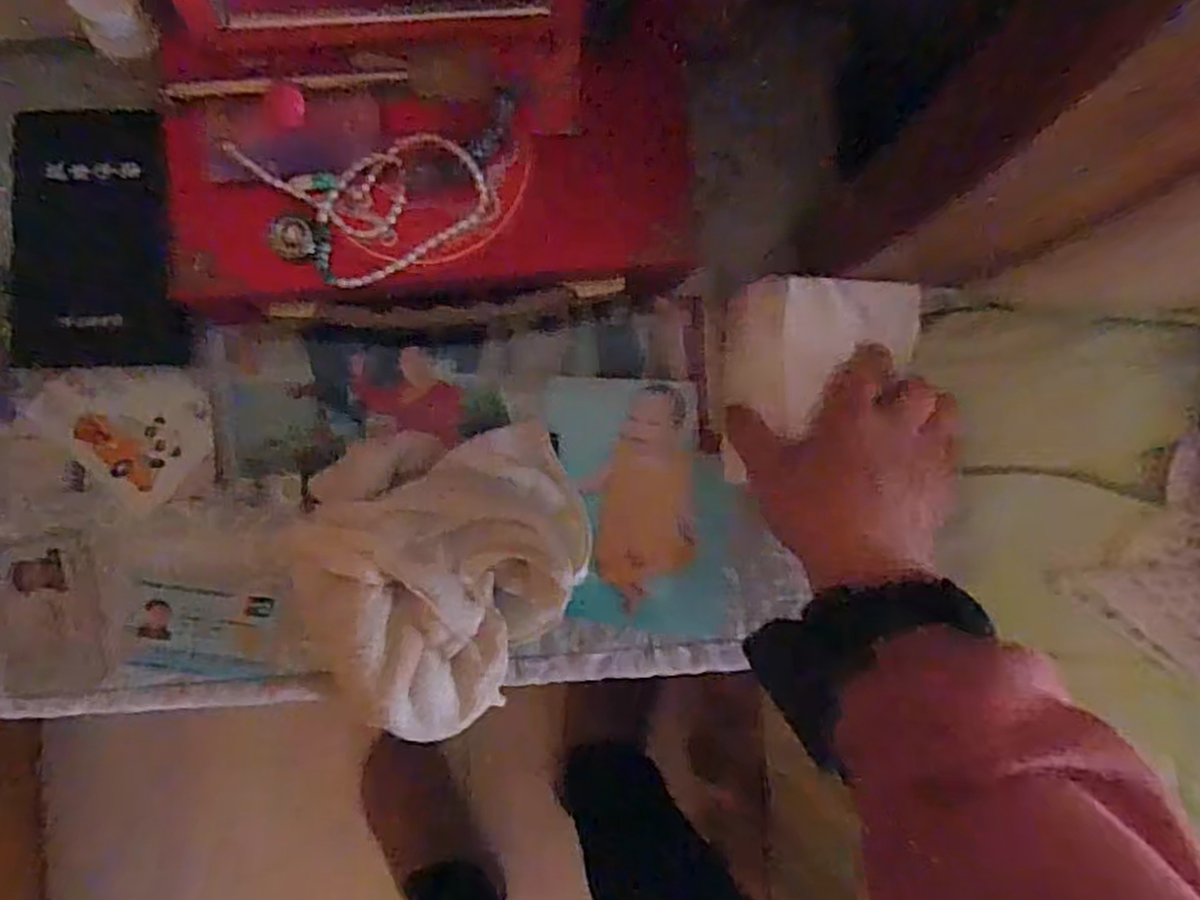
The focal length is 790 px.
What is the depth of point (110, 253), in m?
0.449
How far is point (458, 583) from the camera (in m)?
0.393
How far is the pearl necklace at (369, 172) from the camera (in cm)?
38.0
